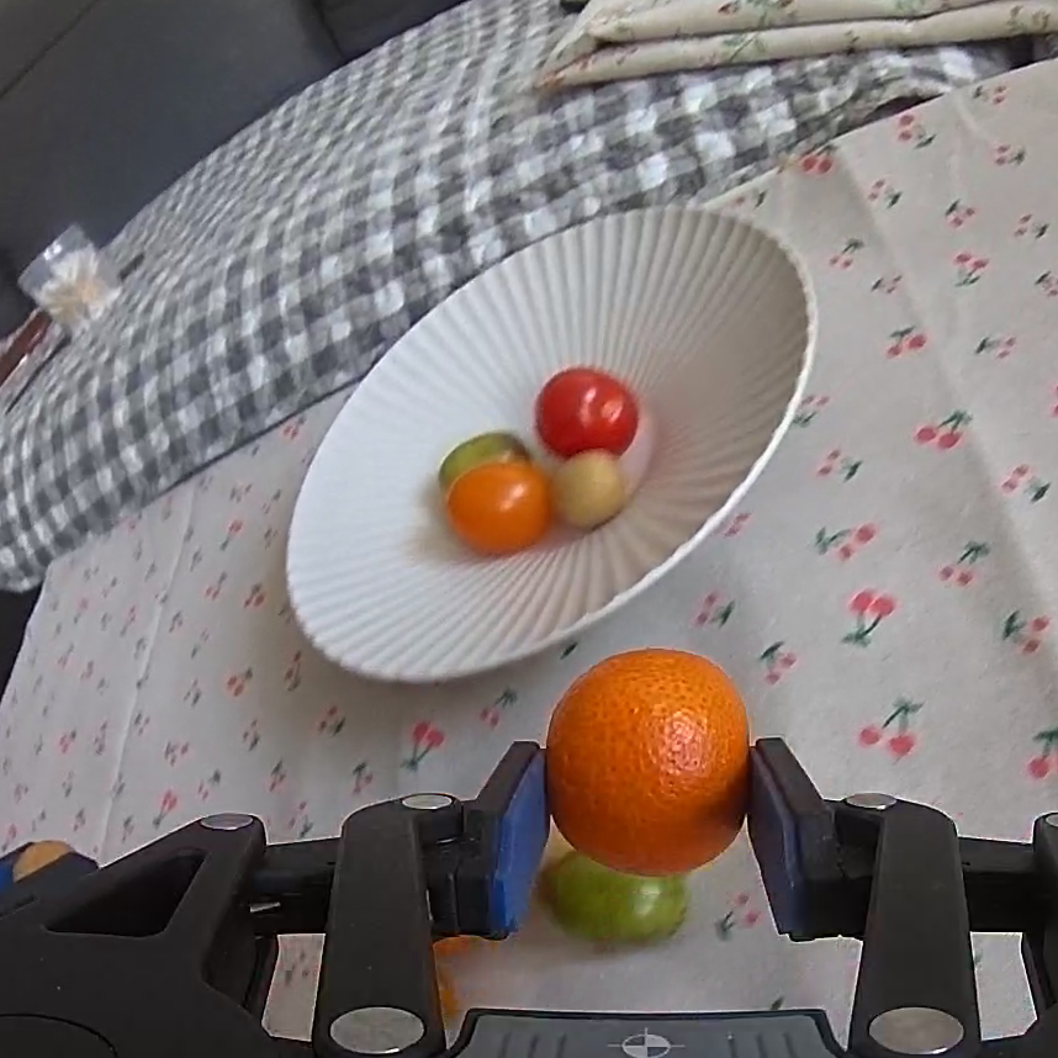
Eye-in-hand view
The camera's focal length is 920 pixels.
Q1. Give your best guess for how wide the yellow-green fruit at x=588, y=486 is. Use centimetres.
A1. Probably around 2.5 centimetres.

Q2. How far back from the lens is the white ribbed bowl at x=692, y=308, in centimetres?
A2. It's 33.2 centimetres away.

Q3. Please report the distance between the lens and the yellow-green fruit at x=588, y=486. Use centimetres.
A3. About 30.0 centimetres.

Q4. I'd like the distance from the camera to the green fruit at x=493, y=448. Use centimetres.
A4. Around 33.1 centimetres.

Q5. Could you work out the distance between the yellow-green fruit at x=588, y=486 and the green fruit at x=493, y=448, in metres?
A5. I get 0.050 metres.

